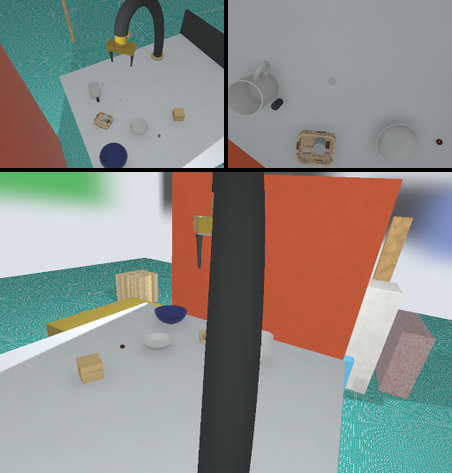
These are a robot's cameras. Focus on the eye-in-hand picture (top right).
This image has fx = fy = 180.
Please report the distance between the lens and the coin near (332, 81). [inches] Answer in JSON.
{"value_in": 16.1}
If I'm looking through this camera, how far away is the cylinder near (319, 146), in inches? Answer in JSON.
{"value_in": 16.3}
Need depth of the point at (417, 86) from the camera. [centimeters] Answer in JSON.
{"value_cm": 41.6}
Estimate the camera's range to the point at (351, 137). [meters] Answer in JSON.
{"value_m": 0.445}
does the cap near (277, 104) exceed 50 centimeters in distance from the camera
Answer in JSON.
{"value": false}
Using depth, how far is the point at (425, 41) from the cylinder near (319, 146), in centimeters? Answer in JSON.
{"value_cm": 33.8}
